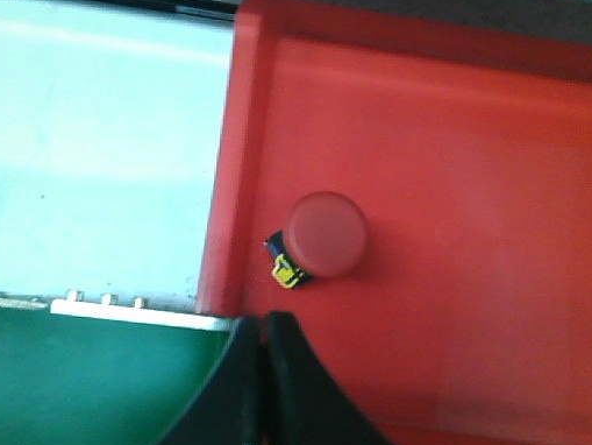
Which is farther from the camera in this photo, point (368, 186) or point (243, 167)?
point (368, 186)

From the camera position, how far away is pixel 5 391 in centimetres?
23.2

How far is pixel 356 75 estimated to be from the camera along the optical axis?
0.343 meters

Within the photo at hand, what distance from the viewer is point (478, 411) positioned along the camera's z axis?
319mm

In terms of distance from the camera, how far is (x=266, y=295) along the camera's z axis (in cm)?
31.8

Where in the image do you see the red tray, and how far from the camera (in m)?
(499, 323), 0.331 m

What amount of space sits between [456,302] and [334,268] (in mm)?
110

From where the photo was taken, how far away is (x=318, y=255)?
251mm

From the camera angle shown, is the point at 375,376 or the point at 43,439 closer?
the point at 43,439

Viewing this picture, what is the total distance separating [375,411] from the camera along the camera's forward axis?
0.313m

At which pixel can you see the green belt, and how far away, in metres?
(35, 404), 0.233 metres

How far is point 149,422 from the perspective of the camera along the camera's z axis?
0.238 meters

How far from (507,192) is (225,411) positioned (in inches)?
11.79

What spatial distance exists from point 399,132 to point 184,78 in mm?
131

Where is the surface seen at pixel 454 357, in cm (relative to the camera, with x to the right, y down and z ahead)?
(8.6, 7.4, 32.4)

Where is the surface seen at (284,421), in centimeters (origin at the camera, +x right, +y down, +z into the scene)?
(-0.2, 2.7, 7.9)

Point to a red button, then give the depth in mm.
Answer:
(327, 232), 252 mm

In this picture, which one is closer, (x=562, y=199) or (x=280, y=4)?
(x=280, y=4)

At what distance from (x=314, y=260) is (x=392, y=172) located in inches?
4.31

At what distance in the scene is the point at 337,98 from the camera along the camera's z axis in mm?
340
